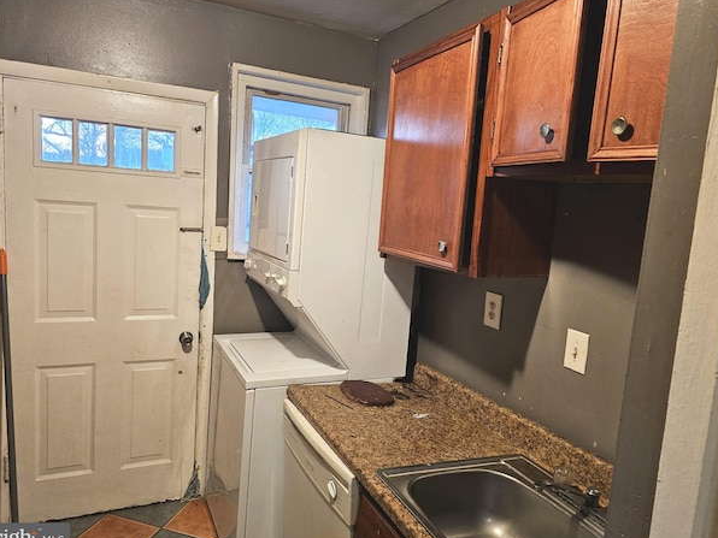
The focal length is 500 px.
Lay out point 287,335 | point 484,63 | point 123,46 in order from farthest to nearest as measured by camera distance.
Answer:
point 287,335 > point 123,46 > point 484,63

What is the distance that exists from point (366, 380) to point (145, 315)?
43.9 inches

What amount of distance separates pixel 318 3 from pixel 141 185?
3.77ft

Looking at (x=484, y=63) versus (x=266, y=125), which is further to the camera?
(x=266, y=125)

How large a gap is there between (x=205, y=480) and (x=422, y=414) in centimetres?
139

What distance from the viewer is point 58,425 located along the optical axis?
2314 mm

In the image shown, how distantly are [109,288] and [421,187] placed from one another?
5.02 feet

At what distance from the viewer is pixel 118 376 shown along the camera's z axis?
239 centimetres

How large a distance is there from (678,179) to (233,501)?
2.03 metres

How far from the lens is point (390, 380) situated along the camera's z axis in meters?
2.19

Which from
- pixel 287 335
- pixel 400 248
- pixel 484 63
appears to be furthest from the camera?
pixel 287 335

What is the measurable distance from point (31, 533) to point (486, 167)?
2.34m

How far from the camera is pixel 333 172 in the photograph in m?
1.92

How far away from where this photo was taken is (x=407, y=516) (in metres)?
1.20

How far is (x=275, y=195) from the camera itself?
6.84 feet

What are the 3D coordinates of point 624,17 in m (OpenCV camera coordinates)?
(0.53, -0.51, 1.01)

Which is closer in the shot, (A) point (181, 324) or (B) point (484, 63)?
(B) point (484, 63)

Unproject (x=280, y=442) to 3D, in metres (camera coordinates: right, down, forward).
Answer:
(-0.31, 0.68, 2.00)

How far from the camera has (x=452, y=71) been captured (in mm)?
1552

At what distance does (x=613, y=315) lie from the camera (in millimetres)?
1383

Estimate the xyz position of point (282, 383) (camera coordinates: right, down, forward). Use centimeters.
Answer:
(-30, 45, 197)

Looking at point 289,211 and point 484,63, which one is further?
point 289,211

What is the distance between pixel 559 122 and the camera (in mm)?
1142
